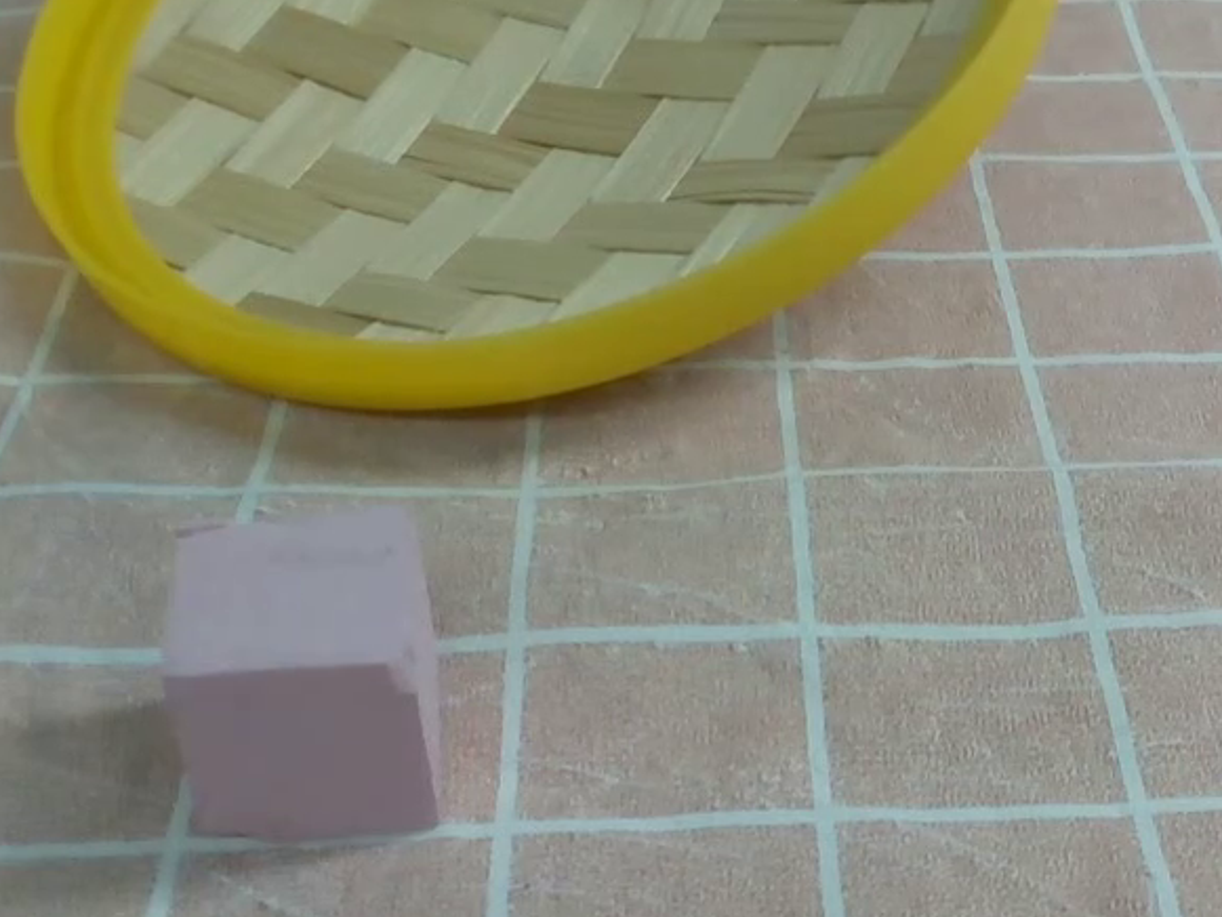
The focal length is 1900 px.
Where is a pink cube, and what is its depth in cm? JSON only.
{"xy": [303, 642], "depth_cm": 26.5}
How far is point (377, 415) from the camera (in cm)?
35.9
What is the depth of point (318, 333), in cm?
35.6
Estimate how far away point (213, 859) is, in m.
0.281
